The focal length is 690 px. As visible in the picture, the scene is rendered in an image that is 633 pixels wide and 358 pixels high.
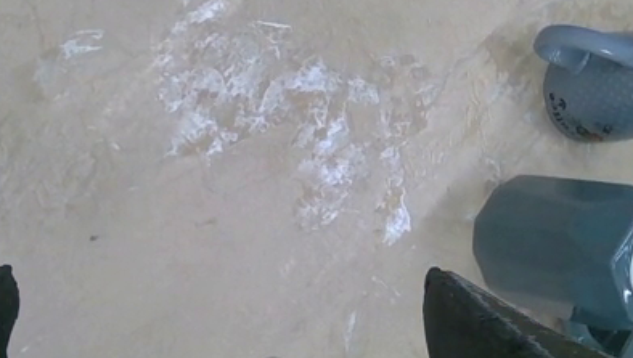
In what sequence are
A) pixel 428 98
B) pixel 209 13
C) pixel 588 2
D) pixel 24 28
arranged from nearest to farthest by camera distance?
pixel 24 28 < pixel 209 13 < pixel 428 98 < pixel 588 2

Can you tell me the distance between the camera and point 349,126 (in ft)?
1.357

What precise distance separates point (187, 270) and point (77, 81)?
4.76 inches

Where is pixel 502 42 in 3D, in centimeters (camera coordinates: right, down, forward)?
(11.5, -8.6, 44.3)

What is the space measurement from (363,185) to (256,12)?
0.120 metres

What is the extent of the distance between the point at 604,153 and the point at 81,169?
33.4 centimetres

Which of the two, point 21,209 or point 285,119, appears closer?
point 21,209

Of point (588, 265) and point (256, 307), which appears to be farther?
point (256, 307)

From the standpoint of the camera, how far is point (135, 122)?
374 millimetres

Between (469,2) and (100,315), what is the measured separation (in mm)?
289

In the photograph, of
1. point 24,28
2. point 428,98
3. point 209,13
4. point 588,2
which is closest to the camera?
point 24,28

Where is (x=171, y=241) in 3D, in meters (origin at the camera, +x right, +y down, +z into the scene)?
(-0.082, 0.035, 0.383)

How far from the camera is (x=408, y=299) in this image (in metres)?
0.429

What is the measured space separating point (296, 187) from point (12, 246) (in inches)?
6.34

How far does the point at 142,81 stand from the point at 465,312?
0.290m

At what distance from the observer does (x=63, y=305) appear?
36.6 cm

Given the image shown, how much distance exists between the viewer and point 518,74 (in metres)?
0.448

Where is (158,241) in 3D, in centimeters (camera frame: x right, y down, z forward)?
(-8.9, 3.5, 38.1)

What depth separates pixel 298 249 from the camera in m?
0.406

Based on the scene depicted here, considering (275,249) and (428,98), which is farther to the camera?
(428,98)

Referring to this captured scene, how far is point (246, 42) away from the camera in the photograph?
0.392 metres

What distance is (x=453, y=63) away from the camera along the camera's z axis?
434 mm

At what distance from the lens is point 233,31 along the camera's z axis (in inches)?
15.34
